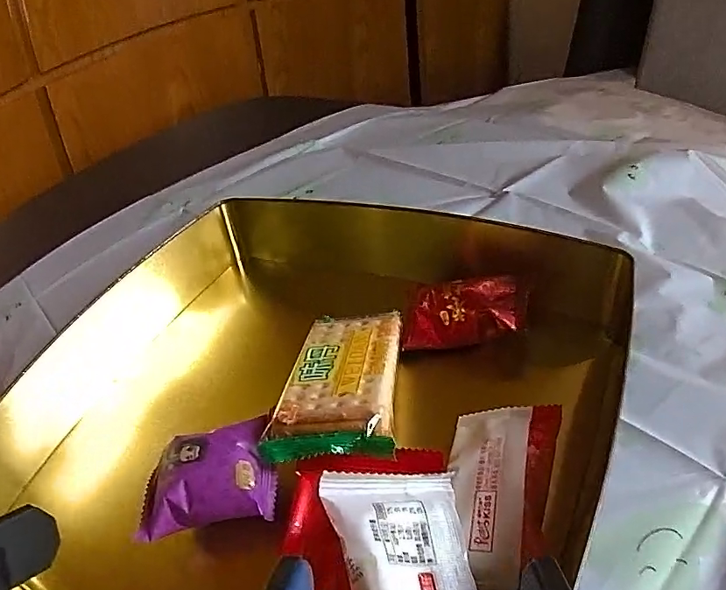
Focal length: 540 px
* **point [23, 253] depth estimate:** 549 mm
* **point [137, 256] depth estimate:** 441 mm
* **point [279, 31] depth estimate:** 928 mm
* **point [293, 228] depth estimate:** 362 mm
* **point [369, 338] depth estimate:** 263 mm
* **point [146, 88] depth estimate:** 804 mm
